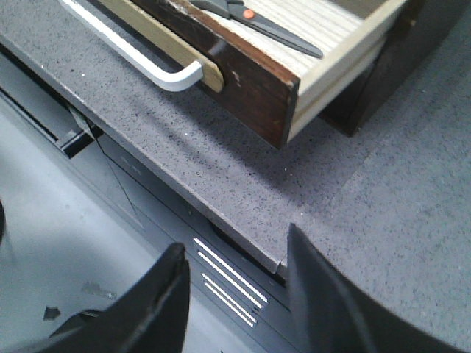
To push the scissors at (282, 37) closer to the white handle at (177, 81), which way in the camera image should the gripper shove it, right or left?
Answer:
left
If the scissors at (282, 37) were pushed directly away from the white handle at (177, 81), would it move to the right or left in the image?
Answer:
right
